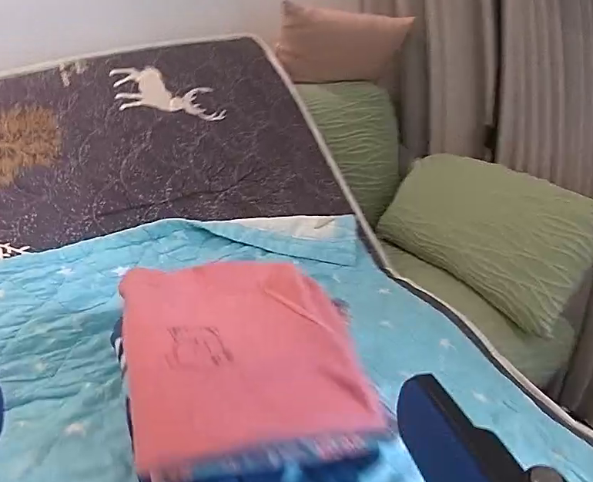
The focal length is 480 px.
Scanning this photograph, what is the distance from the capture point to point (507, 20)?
98.3 centimetres

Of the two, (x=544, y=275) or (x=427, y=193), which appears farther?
(x=427, y=193)

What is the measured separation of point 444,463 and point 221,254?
0.77 metres

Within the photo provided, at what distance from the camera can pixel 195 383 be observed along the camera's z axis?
1.075ft

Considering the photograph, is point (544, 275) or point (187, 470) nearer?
point (187, 470)

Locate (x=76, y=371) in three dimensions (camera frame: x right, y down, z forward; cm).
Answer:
(-31.1, 19.1, 61.2)

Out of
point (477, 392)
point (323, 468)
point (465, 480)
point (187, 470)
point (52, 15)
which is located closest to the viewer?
point (465, 480)

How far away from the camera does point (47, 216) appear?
81.4cm

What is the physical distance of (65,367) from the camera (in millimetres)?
614

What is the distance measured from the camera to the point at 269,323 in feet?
1.30

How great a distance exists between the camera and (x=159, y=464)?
0.29m

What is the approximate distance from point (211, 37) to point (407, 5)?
59.3 cm

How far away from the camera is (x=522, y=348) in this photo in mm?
813

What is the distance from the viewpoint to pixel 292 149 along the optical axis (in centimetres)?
107.6

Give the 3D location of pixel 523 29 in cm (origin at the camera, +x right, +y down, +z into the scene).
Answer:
(56.4, -48.8, 95.9)

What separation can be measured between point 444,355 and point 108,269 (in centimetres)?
57.0

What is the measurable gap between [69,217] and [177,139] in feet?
0.98

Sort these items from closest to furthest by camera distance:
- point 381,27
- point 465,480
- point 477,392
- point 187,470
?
point 465,480
point 187,470
point 477,392
point 381,27

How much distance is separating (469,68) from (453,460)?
1.29 meters

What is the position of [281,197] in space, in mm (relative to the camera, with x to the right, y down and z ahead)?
(-31, -93, 1008)

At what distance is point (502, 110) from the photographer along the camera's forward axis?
1096mm

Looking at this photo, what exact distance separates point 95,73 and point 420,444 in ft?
3.73
